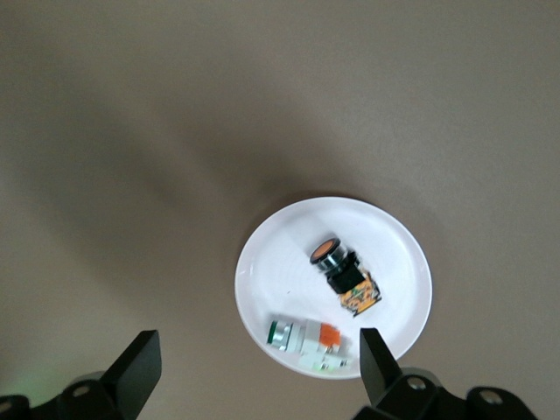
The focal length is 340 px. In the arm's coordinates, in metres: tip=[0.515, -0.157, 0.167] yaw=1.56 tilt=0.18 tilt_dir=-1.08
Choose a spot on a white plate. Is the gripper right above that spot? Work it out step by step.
White plate: at (277, 260)
Where the gripper would land: (296, 238)
Offset right in the image: about -0.018 m
Offset up in the image: about -0.022 m
Image right, in the arm's axes = (cos(yaw), sin(yaw)) = (cos(1.56), sin(1.56)) = (0.011, 1.000)
Image up, in the arm's axes = (-sin(yaw), cos(yaw)) = (-1.000, 0.011)
Move = offset right * image right + offset up * image up = -0.018 * (0.011, 1.000) + (-0.022) * (-1.000, 0.011) = (0.022, -0.018) m
Goal = tip + move = (0.515, -0.157) + (0.022, -0.018) = (0.537, -0.175) m
Distance to move = sqrt(0.022^2 + (-0.018)^2) = 0.028 m
Lined up (within 0.02 m)? 0.028 >= 0.02, so no
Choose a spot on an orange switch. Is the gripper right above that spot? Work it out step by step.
Orange switch: at (342, 269)
Where the gripper would land: (296, 238)
Offset right in the image: about 0.044 m
Offset up in the image: about -0.021 m
Image right, in the arm's axes = (cos(yaw), sin(yaw)) = (cos(1.56), sin(1.56)) = (0.011, 1.000)
Image up, in the arm's axes = (-sin(yaw), cos(yaw)) = (-1.000, 0.011)
Move = offset right * image right + offset up * image up = 0.044 * (0.011, 1.000) + (-0.021) * (-1.000, 0.011) = (0.021, 0.044) m
Goal = tip + move = (0.515, -0.157) + (0.021, 0.044) = (0.536, -0.113) m
Distance to move = sqrt(0.021^2 + 0.044^2) = 0.049 m
Lined up (within 0.02 m)? 0.049 >= 0.02, so no
